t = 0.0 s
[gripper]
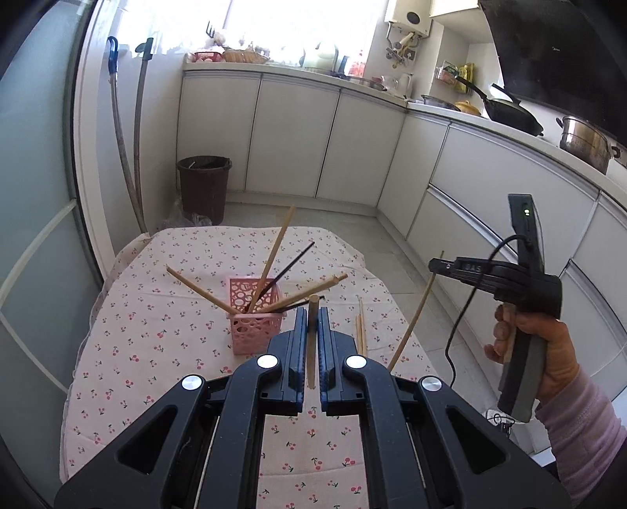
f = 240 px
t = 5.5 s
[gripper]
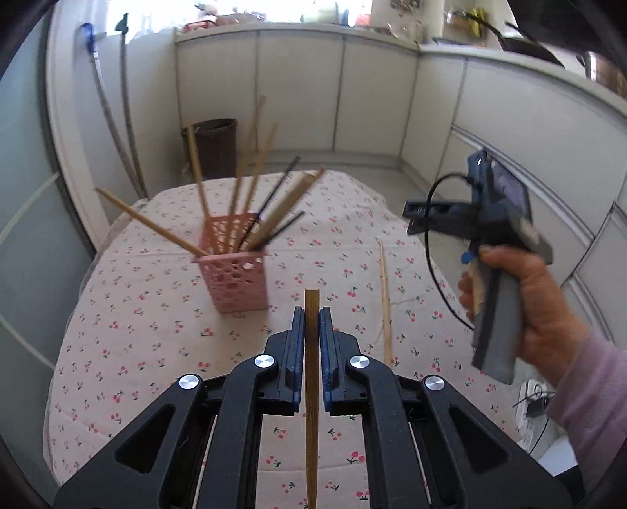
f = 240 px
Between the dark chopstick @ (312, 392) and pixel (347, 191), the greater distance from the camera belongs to pixel (347, 191).
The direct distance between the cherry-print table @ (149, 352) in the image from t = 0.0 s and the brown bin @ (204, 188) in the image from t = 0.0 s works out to 80.3 centimetres.
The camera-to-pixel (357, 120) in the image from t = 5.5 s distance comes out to 110.1 centimetres.
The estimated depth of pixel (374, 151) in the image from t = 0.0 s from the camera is 125.3 centimetres.
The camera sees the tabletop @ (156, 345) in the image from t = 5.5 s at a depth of 23.8 centimetres.
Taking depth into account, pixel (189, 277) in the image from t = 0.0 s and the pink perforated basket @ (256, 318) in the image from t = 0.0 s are 23.0 centimetres apart.
